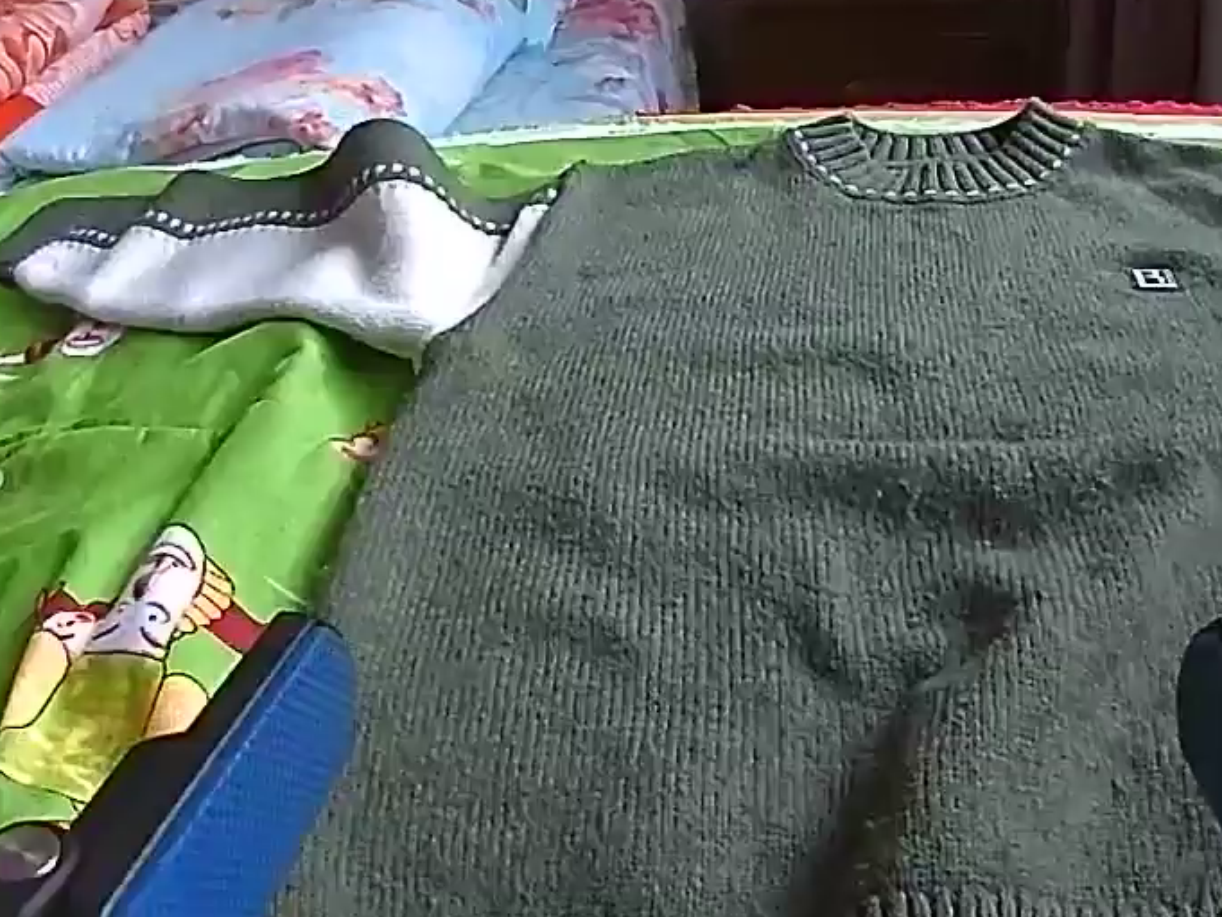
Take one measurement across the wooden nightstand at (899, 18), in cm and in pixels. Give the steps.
Physical size ≈ 48.5 cm
Endpoints: (708, 25), (1029, 14)
Size in pixels = sqrt((1029 - 708)^2 + (25 - 14)^2) = 321 px
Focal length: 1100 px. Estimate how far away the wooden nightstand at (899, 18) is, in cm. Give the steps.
Distance = focal length * physical size / size in pixels = 1100 * 48.5 / 321 = 166.2 cm
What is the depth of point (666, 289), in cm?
40.6
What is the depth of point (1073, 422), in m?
0.328
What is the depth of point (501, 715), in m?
0.240
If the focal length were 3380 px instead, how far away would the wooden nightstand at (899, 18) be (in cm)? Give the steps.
Distance = focal length * physical size / size in pixels = 3380 * 48.5 / 321 = 510.7 cm
